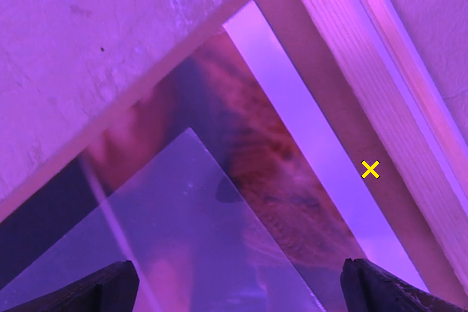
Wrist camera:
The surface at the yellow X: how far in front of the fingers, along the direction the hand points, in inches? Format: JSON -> {"value_in": 1.4}
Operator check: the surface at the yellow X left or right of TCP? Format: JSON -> {"value": "right"}
